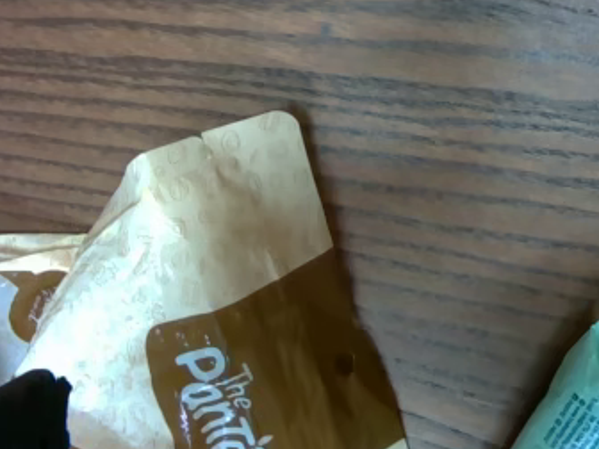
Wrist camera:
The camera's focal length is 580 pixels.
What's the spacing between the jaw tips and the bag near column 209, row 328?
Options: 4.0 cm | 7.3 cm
7.3 cm
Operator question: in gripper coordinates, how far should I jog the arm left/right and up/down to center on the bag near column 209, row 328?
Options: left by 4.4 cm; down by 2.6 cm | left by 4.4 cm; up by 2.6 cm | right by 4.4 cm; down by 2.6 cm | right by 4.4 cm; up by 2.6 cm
left by 4.4 cm; down by 2.6 cm
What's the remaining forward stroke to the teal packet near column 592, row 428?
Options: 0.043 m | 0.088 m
0.043 m
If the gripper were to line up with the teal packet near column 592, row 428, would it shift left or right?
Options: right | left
right
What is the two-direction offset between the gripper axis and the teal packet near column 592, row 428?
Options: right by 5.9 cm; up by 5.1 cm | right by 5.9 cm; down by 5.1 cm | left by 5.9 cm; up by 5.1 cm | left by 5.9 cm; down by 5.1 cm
right by 5.9 cm; down by 5.1 cm
